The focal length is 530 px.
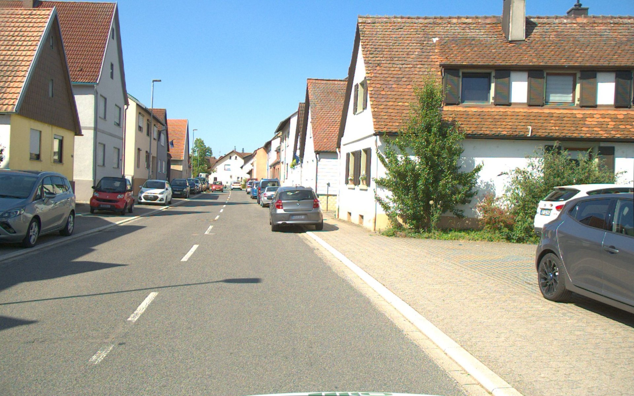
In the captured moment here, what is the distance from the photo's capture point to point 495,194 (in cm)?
1637

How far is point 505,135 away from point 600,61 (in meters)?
4.04

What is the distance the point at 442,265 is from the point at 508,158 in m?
8.74

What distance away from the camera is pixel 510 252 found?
12142mm

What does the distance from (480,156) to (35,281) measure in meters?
13.5

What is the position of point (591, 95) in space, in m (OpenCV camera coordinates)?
(8.86, -3.11, 17.53)

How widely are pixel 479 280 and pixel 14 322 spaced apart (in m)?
6.27

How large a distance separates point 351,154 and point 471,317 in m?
16.6

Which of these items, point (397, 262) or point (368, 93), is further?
point (368, 93)

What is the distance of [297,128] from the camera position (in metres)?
43.4

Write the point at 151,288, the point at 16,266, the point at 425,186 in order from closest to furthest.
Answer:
1. the point at 151,288
2. the point at 16,266
3. the point at 425,186

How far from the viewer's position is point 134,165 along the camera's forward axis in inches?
1693

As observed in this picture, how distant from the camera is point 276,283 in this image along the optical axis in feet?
26.3

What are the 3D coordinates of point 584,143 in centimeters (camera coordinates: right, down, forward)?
(836, -156, 1699)

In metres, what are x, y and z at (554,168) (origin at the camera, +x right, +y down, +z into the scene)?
(6.93, -0.74, 15.90)

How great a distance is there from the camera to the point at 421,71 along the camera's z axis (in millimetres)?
18934

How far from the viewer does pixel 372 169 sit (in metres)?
18.8

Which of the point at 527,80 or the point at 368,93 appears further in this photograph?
the point at 368,93

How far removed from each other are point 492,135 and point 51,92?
19.1 m

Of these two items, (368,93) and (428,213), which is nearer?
(428,213)

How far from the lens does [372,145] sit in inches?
745

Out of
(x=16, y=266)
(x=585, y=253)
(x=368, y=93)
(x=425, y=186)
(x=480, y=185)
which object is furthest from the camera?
(x=368, y=93)

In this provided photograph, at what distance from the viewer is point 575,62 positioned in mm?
17377
